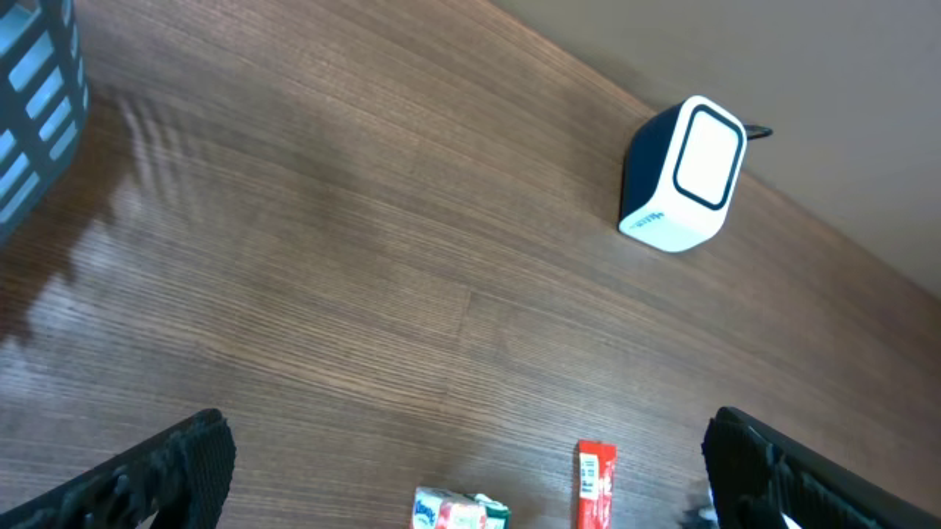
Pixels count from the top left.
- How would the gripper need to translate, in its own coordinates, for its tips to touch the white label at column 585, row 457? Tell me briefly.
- I'd say 9.3 cm to the right, 23.6 cm down and 20.7 cm forward.
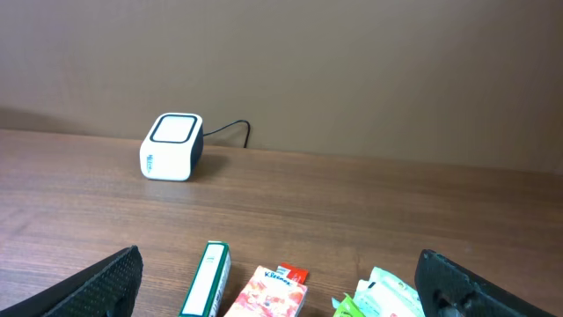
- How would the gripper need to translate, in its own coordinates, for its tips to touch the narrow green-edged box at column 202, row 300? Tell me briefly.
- I'd say 6.8 cm to the left, 15.0 cm down and 10.5 cm forward.
